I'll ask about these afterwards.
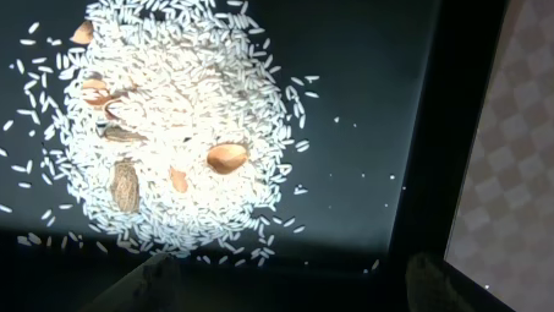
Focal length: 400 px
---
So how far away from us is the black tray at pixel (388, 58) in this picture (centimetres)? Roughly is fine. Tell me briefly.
Somewhere near 19 centimeters.
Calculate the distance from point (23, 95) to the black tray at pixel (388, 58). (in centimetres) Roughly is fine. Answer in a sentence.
I get 17 centimeters.
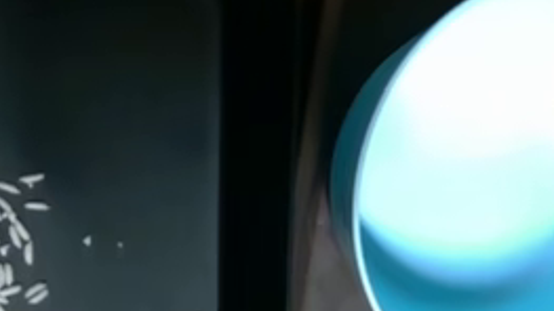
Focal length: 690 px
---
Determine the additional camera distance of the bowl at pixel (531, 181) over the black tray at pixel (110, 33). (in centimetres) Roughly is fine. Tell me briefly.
by 5 centimeters
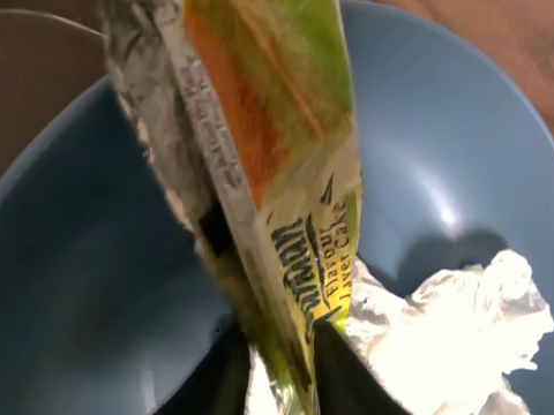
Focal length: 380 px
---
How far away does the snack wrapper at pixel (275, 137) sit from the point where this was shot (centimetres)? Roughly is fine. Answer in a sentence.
It's about 7 centimeters away.
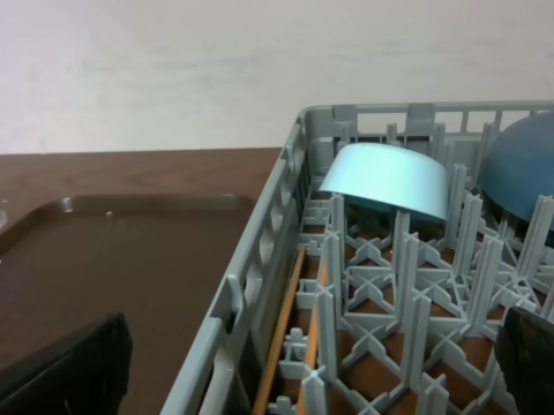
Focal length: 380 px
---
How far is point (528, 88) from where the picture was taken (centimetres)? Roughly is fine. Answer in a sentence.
The camera is 49 centimeters from point (528, 88).
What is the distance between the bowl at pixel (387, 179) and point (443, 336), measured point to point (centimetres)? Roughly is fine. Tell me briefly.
approx 12 centimeters
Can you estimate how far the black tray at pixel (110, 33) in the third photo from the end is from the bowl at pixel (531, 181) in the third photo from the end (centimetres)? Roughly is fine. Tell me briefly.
Straight line: 15 centimeters.
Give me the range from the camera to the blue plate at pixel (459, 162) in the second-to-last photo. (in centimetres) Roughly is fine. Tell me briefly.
Estimated at 14 centimeters.
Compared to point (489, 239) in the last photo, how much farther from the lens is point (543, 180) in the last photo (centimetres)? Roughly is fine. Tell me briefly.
Something like 6 centimeters.
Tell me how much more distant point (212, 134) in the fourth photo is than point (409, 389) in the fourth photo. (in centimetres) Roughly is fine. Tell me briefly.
38 centimeters more distance.
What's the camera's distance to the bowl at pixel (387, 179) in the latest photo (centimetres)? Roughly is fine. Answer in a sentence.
It's roughly 29 centimeters from the lens.
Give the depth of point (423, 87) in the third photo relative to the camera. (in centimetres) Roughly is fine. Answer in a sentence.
Point (423, 87) in the third photo sits about 12 centimeters away.
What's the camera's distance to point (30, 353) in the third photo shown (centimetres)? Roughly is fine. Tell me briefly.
Roughly 8 centimeters from the viewpoint.
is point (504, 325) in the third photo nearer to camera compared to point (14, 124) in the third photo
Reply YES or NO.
NO.
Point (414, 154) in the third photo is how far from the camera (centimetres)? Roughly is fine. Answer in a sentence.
It's 14 centimeters away.
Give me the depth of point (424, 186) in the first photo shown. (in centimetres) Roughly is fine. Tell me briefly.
About 19 centimeters.
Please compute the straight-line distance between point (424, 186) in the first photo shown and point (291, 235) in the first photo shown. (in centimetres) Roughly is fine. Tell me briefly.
Approximately 7 centimeters.
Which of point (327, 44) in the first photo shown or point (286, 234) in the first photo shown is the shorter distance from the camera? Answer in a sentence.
The nearer one is point (327, 44) in the first photo shown.
